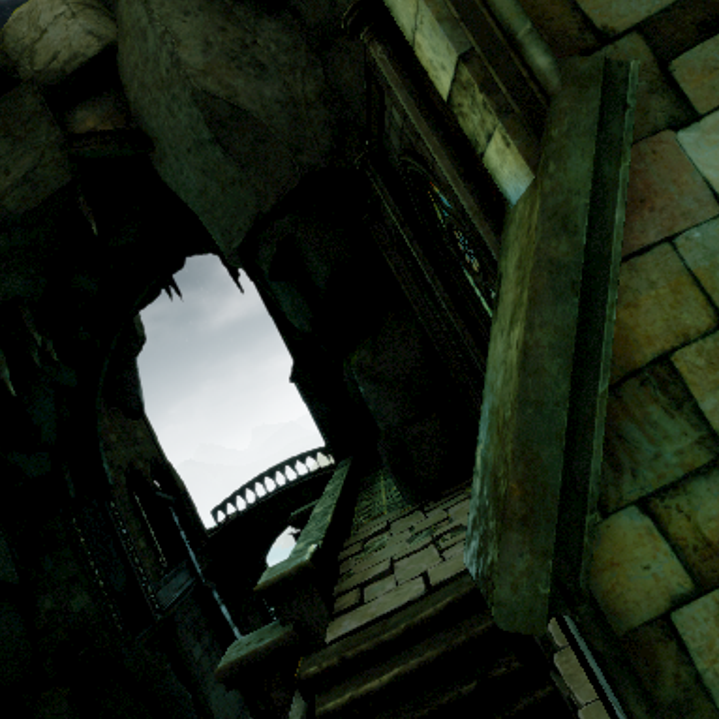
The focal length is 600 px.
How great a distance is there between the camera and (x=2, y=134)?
13.5 meters

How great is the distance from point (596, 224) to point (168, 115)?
12324 millimetres

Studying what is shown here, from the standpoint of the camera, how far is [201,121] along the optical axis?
11.8 m

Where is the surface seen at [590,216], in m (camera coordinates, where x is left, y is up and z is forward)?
(-0.93, 0.59, 2.49)

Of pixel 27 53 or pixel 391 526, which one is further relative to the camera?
pixel 27 53

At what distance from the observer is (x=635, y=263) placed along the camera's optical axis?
2.53 meters

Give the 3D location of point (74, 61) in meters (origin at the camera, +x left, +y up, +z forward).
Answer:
(6.83, 7.15, 13.26)

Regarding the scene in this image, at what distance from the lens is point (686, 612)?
245 centimetres

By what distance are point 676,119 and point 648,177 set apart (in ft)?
0.92

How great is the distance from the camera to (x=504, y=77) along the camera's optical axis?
2665mm

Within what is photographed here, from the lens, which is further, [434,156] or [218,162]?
[218,162]

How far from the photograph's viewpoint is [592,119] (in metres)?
2.47

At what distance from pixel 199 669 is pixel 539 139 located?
27.5m

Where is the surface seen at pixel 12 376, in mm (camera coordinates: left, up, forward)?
(10233, -462, 16890)

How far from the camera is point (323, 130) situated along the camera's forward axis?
12199 mm

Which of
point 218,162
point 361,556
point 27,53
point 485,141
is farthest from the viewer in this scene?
point 27,53

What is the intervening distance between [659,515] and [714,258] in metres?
1.04

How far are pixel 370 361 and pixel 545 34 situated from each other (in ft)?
35.8

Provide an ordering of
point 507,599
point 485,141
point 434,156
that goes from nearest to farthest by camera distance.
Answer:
point 507,599 < point 485,141 < point 434,156

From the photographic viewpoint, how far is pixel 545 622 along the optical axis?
2.37 metres

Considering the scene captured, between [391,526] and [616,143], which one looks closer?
[616,143]

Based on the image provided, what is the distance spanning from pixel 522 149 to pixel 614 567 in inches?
69.2

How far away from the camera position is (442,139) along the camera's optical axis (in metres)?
5.41
